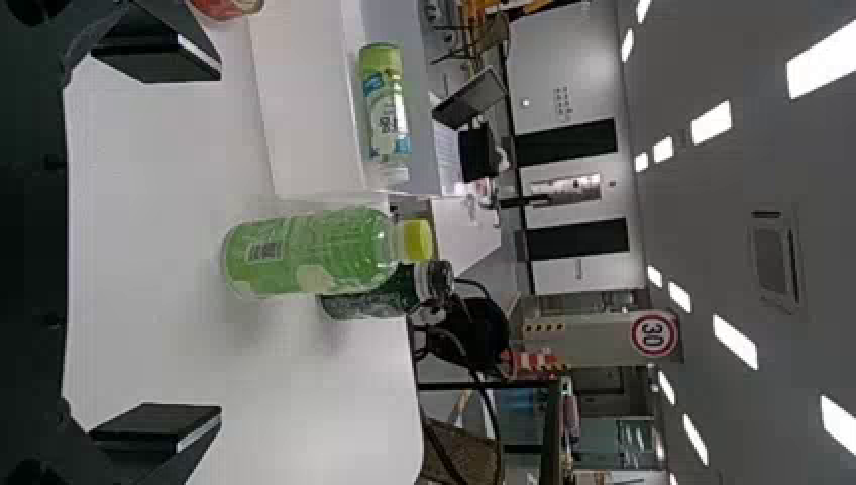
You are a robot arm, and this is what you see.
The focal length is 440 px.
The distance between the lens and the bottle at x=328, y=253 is 29.9 cm.
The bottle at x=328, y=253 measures 5.8 cm across.
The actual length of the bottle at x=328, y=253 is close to 15.5 cm.
